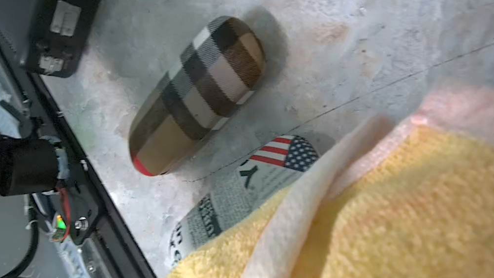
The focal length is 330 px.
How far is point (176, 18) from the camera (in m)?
0.33
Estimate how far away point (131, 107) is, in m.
0.36
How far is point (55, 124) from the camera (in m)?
0.43
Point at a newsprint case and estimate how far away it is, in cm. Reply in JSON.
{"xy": [247, 189], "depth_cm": 24.6}
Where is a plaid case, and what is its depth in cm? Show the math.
Pixel: (198, 97)
Endpoints: (133, 163), (254, 33)
Apparent size = √((254 - 133)² + (163 - 33)²) = 178 px
Real size ≈ 15.5 cm
Depth = focal length × real size / apparent size = 330 × 15.5 / 178 = 28.7 cm
